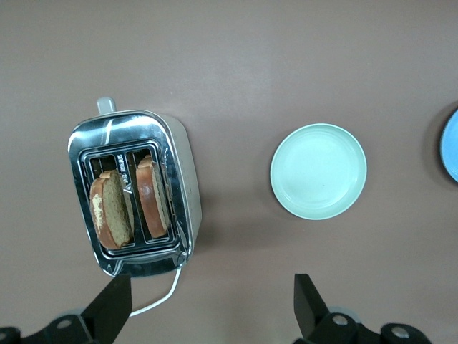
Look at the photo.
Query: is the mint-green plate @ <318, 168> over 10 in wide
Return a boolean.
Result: false
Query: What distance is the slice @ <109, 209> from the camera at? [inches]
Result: 14.5
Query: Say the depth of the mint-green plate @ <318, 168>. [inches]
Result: 22.9
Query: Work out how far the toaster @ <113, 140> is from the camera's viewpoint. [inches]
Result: 15.1
